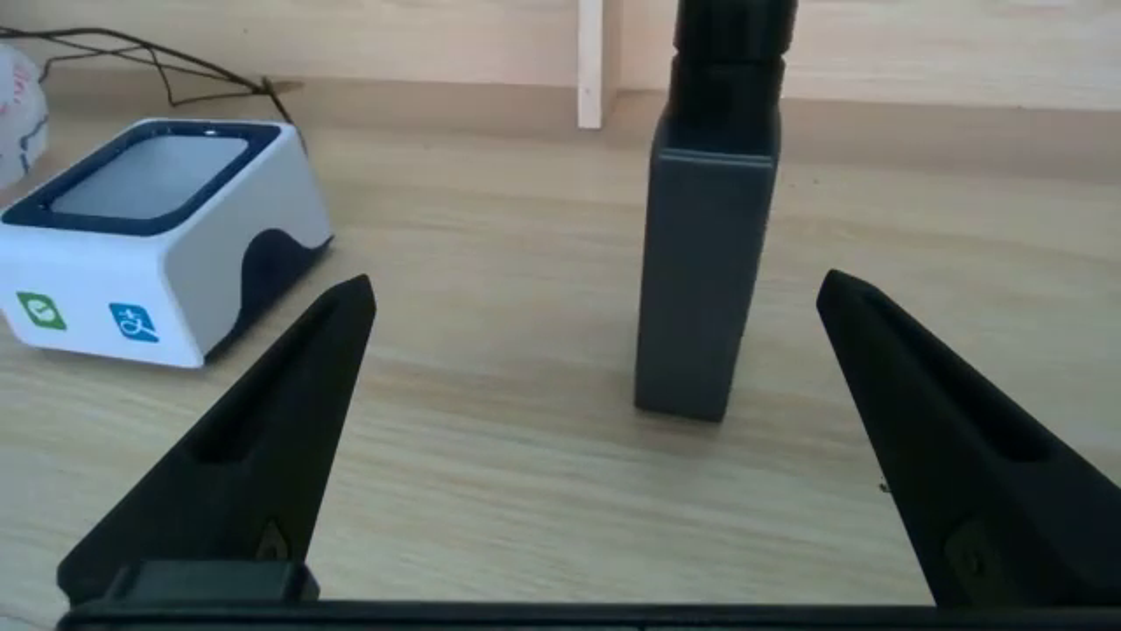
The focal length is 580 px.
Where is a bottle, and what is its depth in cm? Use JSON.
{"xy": [708, 263], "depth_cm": 17.3}
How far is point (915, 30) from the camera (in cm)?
40.6
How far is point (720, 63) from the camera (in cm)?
15.5
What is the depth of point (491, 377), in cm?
23.4
